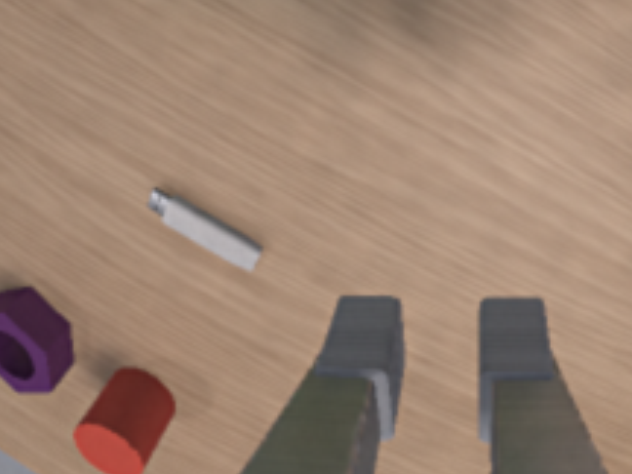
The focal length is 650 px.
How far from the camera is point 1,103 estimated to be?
21.4 cm

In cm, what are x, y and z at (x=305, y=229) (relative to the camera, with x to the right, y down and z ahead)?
(-0.3, -0.2, 20.5)

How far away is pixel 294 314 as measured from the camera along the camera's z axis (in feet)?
0.729

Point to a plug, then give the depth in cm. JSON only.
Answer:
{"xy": [206, 229], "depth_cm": 20.7}

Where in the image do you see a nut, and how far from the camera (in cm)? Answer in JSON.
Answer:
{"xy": [33, 332], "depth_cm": 23.9}

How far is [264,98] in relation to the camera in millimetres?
187

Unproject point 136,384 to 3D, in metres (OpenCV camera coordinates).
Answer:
(-0.073, 0.059, 0.248)

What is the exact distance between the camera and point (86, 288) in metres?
0.243

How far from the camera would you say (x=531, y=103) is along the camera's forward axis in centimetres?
16.7

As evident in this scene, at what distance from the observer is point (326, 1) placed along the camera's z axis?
0.553ft

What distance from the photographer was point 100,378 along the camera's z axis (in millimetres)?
267

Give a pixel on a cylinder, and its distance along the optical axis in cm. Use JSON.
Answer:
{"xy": [124, 422], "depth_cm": 23.2}

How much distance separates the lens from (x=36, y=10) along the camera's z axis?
19.3 centimetres
